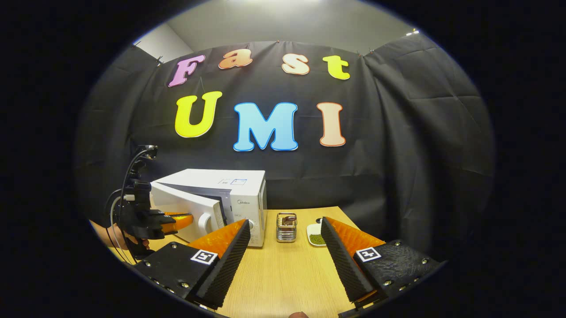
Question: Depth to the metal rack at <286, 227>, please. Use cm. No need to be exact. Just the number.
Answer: 44

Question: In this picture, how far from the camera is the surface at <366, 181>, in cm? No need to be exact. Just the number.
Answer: 77

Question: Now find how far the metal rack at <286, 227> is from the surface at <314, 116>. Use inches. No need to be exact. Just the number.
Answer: 25

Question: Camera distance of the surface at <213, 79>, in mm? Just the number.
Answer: 658

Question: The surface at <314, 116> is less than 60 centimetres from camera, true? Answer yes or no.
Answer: no

